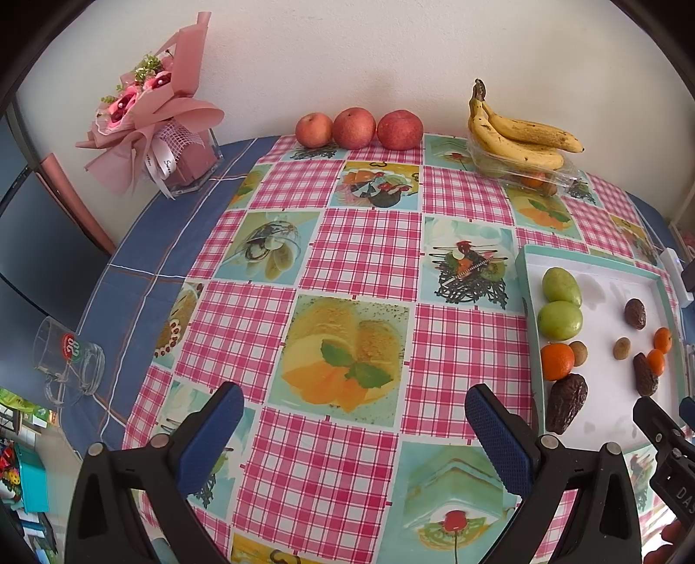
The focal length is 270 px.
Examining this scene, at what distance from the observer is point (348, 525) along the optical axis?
6.43 inches

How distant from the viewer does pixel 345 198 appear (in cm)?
33.9

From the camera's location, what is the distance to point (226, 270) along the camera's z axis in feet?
1.016

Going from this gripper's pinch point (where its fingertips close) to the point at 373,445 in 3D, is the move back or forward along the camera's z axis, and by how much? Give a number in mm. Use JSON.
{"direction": "forward", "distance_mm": 70}

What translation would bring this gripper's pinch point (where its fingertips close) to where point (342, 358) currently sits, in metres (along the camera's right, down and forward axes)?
(-0.009, 0.014, 0.111)

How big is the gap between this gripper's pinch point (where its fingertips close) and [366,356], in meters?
0.111

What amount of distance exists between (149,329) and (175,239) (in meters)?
0.163

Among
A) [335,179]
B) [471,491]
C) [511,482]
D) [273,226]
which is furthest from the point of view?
[335,179]

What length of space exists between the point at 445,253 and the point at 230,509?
0.346 meters

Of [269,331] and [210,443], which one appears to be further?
[269,331]

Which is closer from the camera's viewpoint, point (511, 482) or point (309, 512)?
point (511, 482)

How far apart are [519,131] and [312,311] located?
0.402 meters

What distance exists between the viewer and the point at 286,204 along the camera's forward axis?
1.153 feet

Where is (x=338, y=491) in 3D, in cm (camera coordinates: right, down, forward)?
(-1.1, 15.3, 18.1)

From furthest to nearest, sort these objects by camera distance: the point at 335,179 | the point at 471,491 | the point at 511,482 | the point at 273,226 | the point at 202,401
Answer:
the point at 335,179 → the point at 273,226 → the point at 202,401 → the point at 471,491 → the point at 511,482

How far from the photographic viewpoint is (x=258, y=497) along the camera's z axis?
17.8 cm

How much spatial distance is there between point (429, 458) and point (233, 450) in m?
0.176

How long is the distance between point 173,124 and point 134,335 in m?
0.331

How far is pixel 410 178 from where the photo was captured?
34.9 cm

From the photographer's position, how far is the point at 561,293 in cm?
21.1

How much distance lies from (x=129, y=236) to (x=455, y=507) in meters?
0.677

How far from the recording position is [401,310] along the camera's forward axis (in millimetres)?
258

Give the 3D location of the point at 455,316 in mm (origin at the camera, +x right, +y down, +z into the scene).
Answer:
(101, 10, 249)

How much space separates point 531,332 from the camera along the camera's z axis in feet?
0.695

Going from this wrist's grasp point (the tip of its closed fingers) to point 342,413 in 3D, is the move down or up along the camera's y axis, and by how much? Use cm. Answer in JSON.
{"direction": "down", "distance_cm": 5.8}

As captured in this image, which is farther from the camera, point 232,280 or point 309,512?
point 232,280

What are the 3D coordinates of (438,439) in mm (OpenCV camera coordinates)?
(73, 113, 196)
